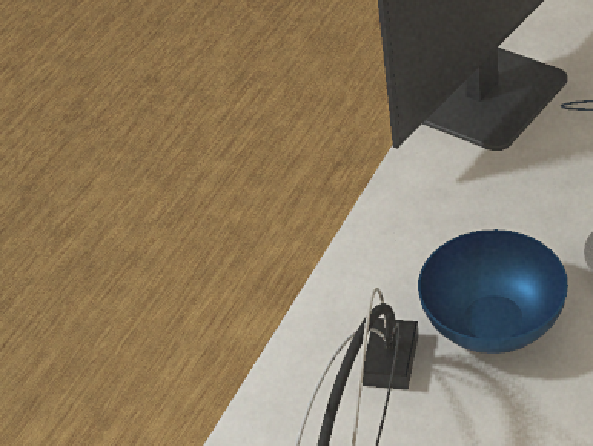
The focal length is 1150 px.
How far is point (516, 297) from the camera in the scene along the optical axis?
4.959ft

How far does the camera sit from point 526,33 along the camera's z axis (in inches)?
75.90

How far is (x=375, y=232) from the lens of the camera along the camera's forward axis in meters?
1.64

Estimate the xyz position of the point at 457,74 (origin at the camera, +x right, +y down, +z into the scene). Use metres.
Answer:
(0.235, -0.218, 1.683)

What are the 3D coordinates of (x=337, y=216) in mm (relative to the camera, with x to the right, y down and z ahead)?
(104, -18, 2956)

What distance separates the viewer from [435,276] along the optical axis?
4.952 ft

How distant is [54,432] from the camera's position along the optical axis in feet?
8.51

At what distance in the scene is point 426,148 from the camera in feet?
5.76

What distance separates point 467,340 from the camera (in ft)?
4.58

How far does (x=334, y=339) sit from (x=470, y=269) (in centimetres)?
20.6

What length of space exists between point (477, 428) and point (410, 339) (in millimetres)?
145

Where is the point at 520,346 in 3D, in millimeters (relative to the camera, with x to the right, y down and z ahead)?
(275, 153, 1403)

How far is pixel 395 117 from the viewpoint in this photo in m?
1.59

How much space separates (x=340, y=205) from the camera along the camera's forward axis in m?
2.98
